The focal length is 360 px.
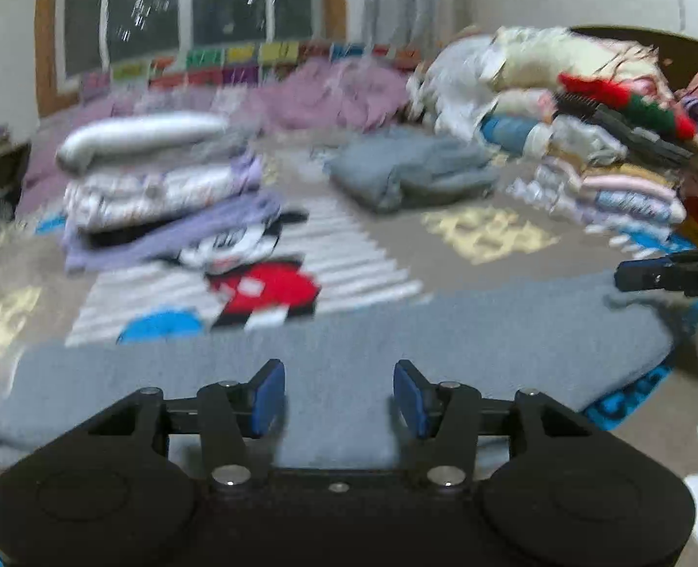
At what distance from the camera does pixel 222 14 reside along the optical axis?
1.216 m

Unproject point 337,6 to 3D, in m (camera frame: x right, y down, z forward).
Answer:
(-0.048, -1.345, 1.392)

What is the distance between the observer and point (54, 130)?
1084 mm

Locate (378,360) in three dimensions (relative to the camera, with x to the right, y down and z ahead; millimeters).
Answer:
(16, 42, 195)

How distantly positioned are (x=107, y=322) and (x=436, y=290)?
27.0cm

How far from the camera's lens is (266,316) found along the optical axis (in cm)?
25.9

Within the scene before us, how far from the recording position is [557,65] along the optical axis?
2.143ft

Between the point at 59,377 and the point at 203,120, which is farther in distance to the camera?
the point at 203,120

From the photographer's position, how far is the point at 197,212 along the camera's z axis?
39.1cm

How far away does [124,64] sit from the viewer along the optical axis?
1.127m

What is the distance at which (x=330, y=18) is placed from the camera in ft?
4.723

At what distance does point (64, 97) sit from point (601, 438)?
1.891 m

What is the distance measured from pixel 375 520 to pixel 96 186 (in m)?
0.392

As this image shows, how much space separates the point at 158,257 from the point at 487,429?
362 millimetres

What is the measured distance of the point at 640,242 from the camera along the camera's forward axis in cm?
38.2

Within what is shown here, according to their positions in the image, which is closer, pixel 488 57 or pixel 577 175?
pixel 577 175

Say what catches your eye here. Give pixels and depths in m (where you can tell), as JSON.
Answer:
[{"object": "folded grey garment", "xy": [411, 170], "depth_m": 0.428}, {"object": "blue-grey knit garment", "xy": [338, 331]}, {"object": "patterned bed blanket", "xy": [484, 234], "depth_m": 0.396}]
